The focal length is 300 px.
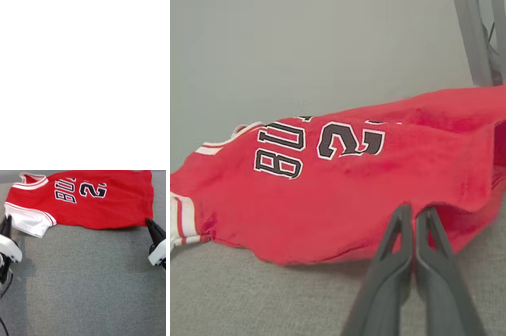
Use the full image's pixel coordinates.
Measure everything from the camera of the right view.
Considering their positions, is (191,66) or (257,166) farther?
(191,66)

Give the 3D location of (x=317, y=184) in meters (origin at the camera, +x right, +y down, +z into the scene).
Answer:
(-0.017, 0.014, 0.264)

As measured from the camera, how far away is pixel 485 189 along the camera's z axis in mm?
133

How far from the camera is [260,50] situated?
24.02 inches

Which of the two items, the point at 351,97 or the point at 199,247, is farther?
the point at 351,97

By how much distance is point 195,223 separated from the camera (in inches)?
11.62

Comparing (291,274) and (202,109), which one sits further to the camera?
(202,109)

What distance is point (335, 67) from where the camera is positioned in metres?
0.578

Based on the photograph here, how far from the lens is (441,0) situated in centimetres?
43.1

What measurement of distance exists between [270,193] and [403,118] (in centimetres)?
13.8

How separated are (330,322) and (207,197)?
8.12 inches

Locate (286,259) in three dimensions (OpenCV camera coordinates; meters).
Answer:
(-0.033, 0.061, 0.213)

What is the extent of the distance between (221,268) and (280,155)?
0.387ft

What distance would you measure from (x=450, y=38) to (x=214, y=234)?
43.1 cm

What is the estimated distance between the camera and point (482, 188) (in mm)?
135

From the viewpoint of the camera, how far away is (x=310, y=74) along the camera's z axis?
0.610 m

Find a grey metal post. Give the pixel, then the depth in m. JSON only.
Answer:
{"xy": [474, 18], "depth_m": 0.434}

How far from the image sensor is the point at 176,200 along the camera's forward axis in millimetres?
311
